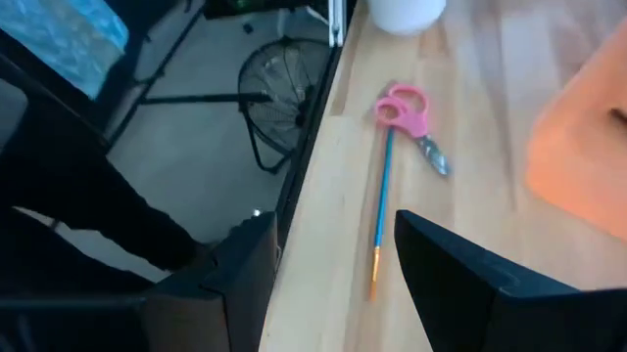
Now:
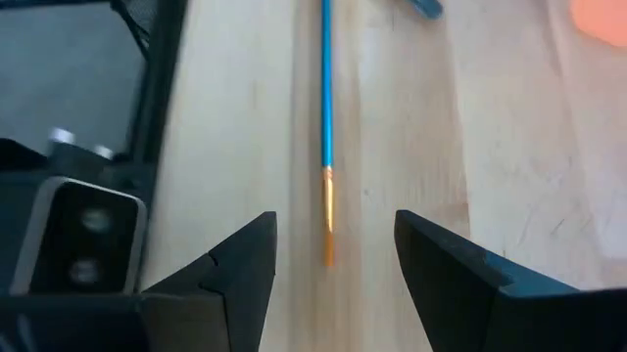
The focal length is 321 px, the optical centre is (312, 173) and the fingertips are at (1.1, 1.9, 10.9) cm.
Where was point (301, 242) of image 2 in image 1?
[357, 287]
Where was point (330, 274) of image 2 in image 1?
[371, 306]
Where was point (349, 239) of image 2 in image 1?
[384, 284]
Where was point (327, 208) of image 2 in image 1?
[374, 268]
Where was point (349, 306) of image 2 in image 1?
[379, 324]
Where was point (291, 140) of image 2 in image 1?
[359, 229]
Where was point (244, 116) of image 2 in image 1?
[335, 214]
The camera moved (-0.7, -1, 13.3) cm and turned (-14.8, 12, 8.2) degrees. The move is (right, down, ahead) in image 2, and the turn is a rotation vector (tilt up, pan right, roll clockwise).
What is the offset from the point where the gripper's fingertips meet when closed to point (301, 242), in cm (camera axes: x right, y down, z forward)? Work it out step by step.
Match in image 1: (357, 287)
Lens distortion: small
Corrected for the turn = (357, 287) rotated by (14.8, -12, -8.2) degrees = (298, 197)
Shift in y = 197 - 242 = -45 px
Pixels from centre = 197 - 173 = 24 px
Depth = (focal length * move down - pixels from centre * move ahead) / shift = (321 * (-1) - 24 * 13.3) / (-45) = (-321 - 319.2) / (-45) = -640.2 / (-45) = 14.2 cm
Right of the camera = (x - centre x) * depth / focal length = (301 - 312) * 14.2 / 321 = -0.5 cm
Down from the camera = (y - centre y) * depth / focal length = (242 - 173) * 14.2 / 321 = 3.1 cm
From the fingertips = (right, down, depth) - fingertips = (-0.5, 3.1, 14.2) - (1.1, 1.9, 10.9) = (-1.6, 1.2, 3.3) cm
Between the fingers? no
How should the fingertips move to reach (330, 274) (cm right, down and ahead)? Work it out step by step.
Match in image 1: (371, 306)
Lens distortion: small
Corrected for the turn = (371, 306) rotated by (14.8, -12, -8.2) degrees = (313, 211)
Shift in y = 211 - 274 = -63 px
Pixels from centre = 211 - 173 = 38 px
Depth = (focal length * move down - pixels from centre * move ahead) / shift = (321 * (-1) - 38 * 13.3) / (-63) = (-321 - 505.4) / (-63) = -826.4 / (-63) = 13.1 cm
Right of the camera = (x - centre x) * depth / focal length = (330 - 312) * 13.1 / 321 = 0.7 cm
Down from the camera = (y - centre y) * depth / focal length = (274 - 173) * 13.1 / 321 = 4.1 cm
From the fingertips = (right, down, depth) - fingertips = (0.7, 4.1, 13.1) - (1.1, 1.9, 10.9) = (-0.4, 2.2, 2.2) cm
Between the fingers? no
